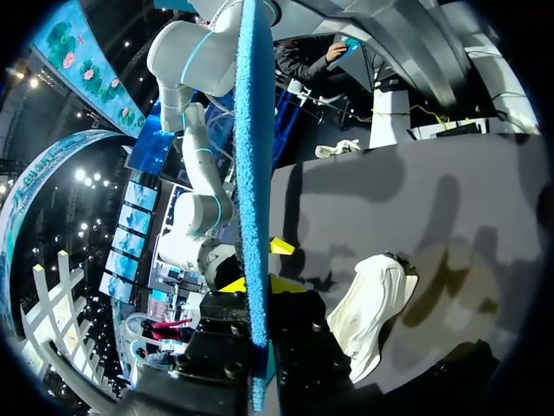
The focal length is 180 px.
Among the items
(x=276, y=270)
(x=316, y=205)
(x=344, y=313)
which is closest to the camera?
(x=344, y=313)

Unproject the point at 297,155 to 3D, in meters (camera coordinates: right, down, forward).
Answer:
(0.379, -0.736, 2.525)

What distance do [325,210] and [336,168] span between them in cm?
13.5

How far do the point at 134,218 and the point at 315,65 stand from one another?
6.237 m

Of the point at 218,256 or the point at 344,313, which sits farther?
the point at 218,256

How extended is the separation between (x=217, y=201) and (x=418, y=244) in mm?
481

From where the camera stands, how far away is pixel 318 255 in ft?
1.611

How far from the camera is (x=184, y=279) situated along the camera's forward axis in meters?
5.378

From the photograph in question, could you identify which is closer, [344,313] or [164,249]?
[344,313]

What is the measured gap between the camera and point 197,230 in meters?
0.440

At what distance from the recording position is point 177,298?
5.021 metres

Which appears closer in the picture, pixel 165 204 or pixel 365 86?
pixel 365 86

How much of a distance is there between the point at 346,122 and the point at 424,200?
179.1 centimetres

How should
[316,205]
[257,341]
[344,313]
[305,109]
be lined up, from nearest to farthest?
[257,341]
[344,313]
[316,205]
[305,109]

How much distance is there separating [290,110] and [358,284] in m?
2.693

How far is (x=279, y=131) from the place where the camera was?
247.3 centimetres

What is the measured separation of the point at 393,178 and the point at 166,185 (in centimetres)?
612.3

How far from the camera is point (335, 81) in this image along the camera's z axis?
3.501 ft

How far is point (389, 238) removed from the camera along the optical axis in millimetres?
309

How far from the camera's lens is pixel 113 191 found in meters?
4.326

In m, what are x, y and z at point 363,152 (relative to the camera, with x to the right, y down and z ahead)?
(0.254, -0.149, 0.444)

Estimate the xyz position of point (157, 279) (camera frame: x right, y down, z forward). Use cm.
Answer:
(-385.6, 246.6, 506.4)

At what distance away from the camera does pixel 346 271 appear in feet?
1.249
